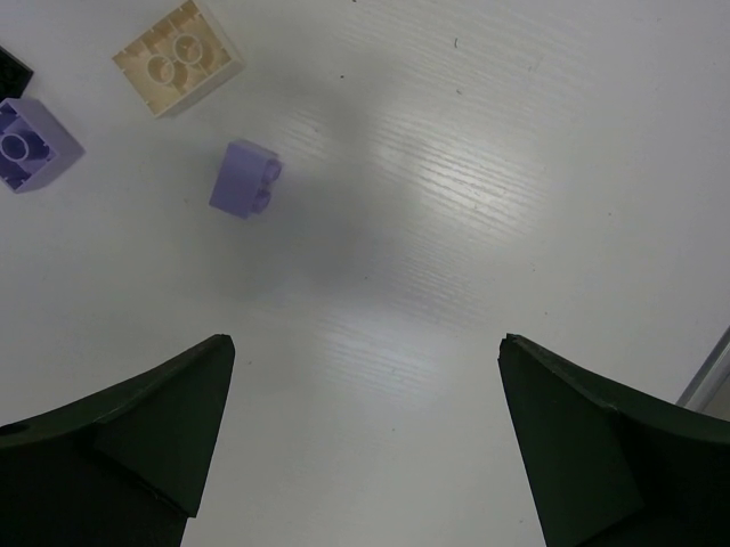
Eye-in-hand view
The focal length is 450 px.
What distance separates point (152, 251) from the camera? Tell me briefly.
The depth of point (152, 251) is 25.0 centimeters.
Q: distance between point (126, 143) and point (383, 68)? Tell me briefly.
The direct distance between point (126, 143) and point (383, 68) works out to 13.8 centimeters.
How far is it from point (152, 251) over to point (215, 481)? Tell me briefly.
Point (152, 251) and point (215, 481) sit about 16.3 centimeters from each other.
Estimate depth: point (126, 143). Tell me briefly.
From where the picture was taken, point (126, 143) is about 23.0 centimeters away.
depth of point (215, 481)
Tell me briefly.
The distance between the lens and point (215, 481) is 30.3 centimeters.
